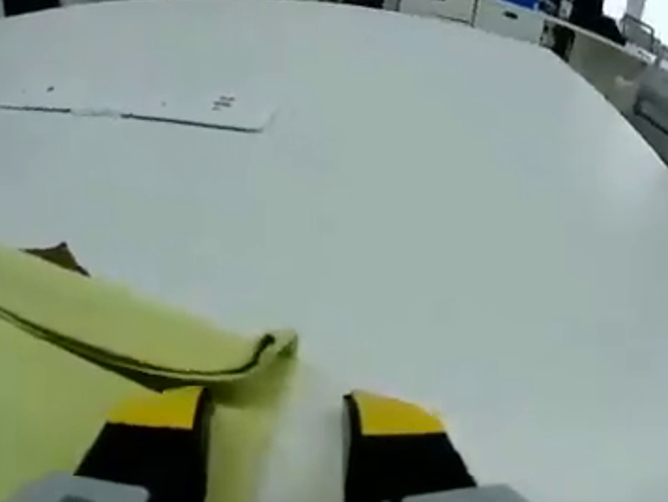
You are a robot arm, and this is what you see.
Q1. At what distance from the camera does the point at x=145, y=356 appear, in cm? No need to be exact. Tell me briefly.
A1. In camera coordinates, the point at x=145, y=356 has a depth of 12 cm.

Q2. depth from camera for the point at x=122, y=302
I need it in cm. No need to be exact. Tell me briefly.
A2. The range from the camera to the point at x=122, y=302 is 14 cm.

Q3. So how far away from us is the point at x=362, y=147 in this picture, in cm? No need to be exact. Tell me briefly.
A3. The point at x=362, y=147 appears at a camera distance of 26 cm.

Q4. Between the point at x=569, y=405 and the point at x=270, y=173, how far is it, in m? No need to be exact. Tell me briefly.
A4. As the crow flies, the point at x=270, y=173 to the point at x=569, y=405 is 0.20 m.

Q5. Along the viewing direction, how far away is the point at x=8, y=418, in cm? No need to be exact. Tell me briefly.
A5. The point at x=8, y=418 sits 9 cm from the camera.

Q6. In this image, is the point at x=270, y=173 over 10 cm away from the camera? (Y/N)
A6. Y

